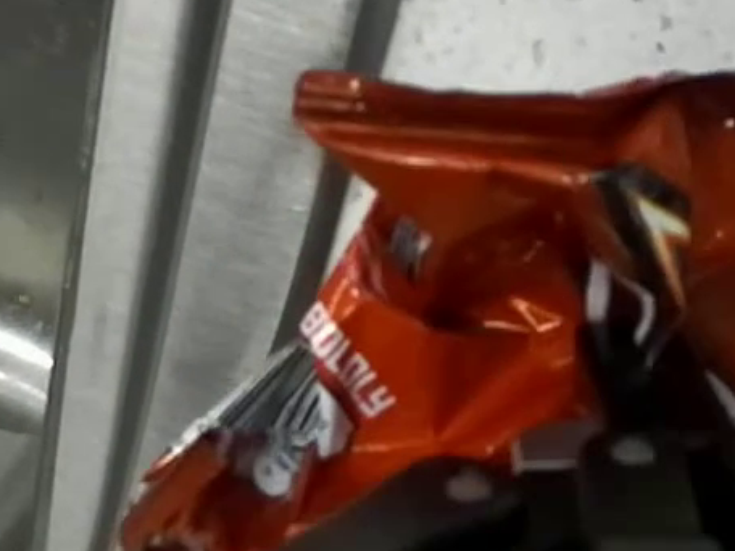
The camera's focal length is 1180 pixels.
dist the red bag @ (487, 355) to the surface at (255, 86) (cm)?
7.8
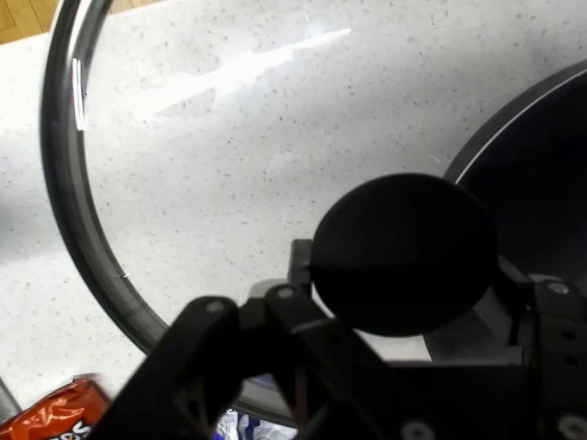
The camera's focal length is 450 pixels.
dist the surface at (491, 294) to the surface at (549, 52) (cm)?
19.5
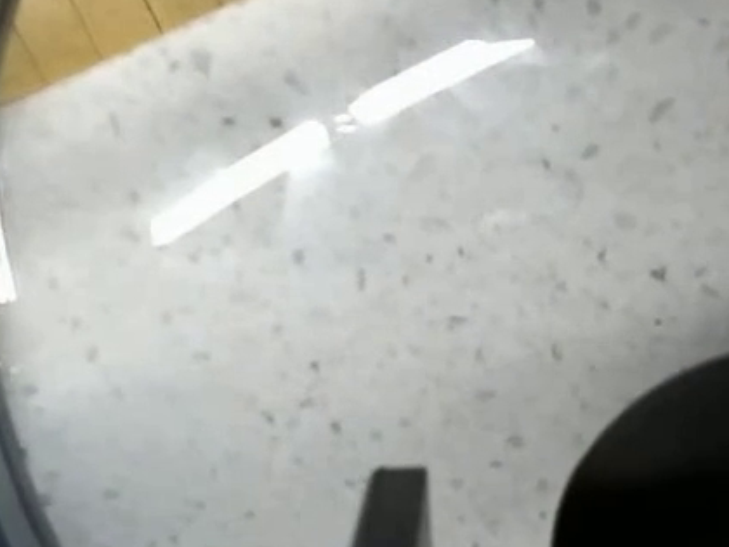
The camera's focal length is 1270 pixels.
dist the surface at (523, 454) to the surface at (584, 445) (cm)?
1.1
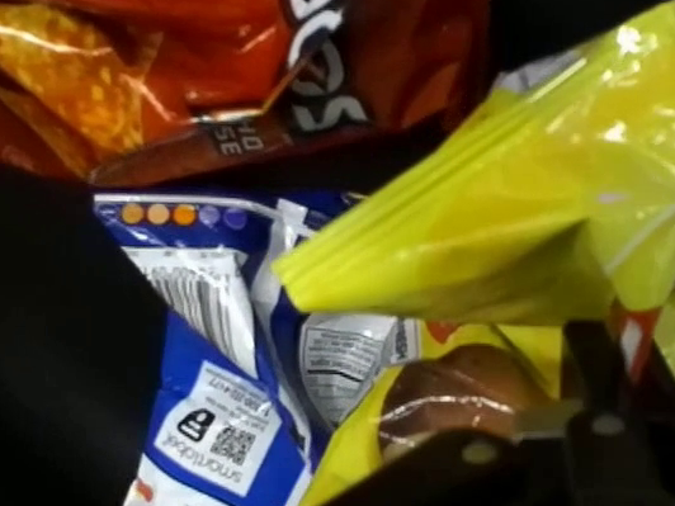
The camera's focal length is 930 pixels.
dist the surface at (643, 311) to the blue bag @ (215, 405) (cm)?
15.1
